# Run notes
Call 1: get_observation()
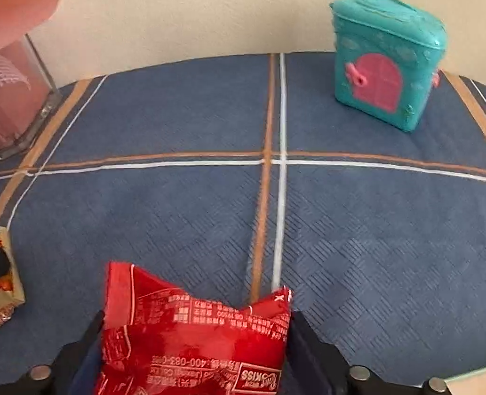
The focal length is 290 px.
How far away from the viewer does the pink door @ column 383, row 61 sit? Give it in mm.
Roughly 166 millimeters
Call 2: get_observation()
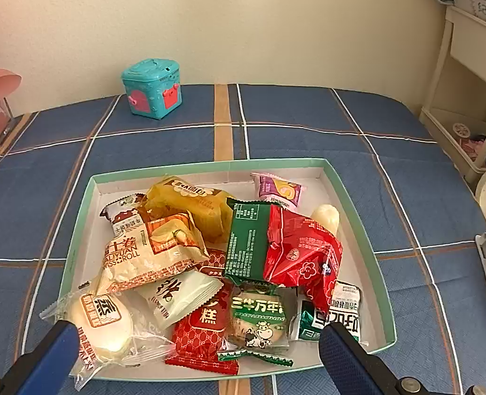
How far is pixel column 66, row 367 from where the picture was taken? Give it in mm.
Roughly 74 millimeters
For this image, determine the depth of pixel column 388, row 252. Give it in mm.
Roughly 301 millimeters
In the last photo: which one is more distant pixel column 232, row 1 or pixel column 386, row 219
Pixel column 232, row 1
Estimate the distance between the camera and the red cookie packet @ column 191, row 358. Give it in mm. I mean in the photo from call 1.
Roughly 78 millimeters
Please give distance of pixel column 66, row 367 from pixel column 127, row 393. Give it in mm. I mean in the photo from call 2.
Roughly 153 millimeters
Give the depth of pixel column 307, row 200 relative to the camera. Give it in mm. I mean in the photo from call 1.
Roughly 161 millimeters
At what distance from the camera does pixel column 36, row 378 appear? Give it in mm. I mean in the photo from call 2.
Roughly 54 millimeters
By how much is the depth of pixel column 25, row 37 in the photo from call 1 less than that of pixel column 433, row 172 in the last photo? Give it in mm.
195 millimeters
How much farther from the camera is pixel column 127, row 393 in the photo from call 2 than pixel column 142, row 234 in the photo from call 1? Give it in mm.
26 millimeters
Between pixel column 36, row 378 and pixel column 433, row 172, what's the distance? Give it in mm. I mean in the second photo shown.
Roughly 541 millimeters
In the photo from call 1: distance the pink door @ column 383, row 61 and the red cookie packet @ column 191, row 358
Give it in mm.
Roughly 203 millimeters
